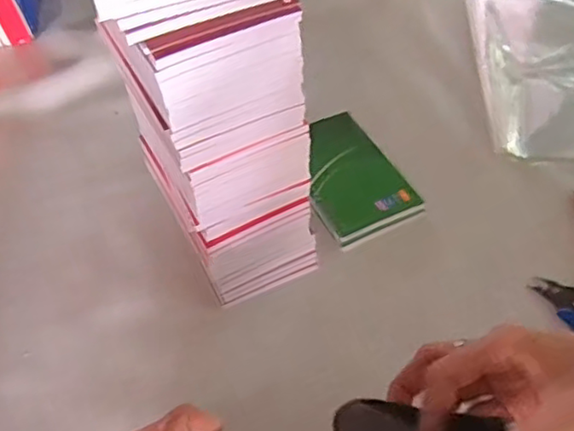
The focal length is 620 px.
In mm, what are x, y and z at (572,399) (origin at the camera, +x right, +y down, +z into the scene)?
(135, 88, 295)

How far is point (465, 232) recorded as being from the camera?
502mm

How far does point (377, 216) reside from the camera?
0.504m

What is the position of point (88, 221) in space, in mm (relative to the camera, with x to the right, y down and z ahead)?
(-164, 5, 514)

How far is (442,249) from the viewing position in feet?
1.628

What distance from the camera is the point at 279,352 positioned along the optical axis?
0.446m

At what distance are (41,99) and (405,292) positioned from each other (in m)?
0.388

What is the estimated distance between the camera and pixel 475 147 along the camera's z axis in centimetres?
54.5

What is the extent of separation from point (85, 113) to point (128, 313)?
0.215 meters

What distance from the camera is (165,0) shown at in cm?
29.5

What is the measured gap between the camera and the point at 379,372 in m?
0.434

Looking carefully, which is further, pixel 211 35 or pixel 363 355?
pixel 363 355

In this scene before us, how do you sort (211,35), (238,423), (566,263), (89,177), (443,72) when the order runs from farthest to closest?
(443,72) → (89,177) → (566,263) → (238,423) → (211,35)

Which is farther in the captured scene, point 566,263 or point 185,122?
point 566,263

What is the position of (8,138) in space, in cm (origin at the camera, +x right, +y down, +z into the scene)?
(-25.4, -7.1, 57.2)

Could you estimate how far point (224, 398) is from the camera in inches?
16.62

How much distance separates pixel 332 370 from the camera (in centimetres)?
43.6

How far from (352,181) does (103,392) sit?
0.256 metres

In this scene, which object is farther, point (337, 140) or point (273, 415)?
point (337, 140)

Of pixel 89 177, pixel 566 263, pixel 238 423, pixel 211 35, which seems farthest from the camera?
pixel 89 177

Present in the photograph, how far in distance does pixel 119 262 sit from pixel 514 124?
364 mm

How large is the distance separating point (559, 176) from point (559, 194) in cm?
2.0

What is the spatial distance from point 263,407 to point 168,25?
0.253 metres
